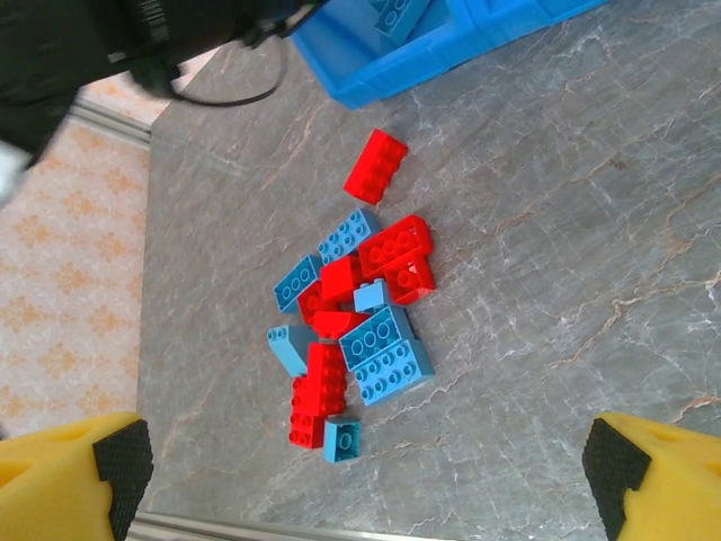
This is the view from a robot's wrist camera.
Could you tell me whether the lone red brick would fit into a gap 0.02 m wide?
no
Give me a length estimate for the lone red brick. Use m. Just the number.
0.063
How far is the lone red brick from me, looking through this camera (m)? Just the number.
0.399
